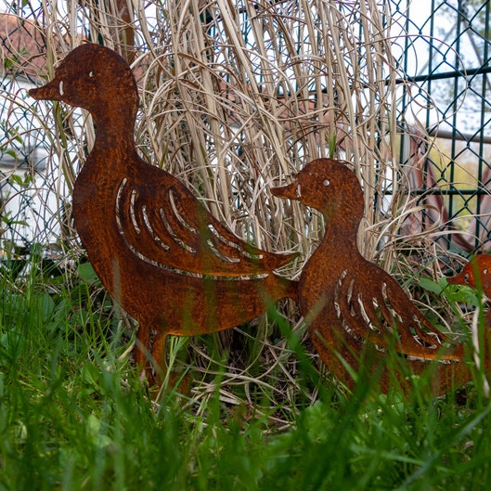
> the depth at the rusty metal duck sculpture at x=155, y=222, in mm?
1009
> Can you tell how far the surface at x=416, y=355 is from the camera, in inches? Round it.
39
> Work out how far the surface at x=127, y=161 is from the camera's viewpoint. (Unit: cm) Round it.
101
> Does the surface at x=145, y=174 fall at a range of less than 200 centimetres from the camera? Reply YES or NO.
YES
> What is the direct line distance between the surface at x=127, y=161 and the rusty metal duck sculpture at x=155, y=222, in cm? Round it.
8
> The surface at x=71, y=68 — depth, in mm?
1013
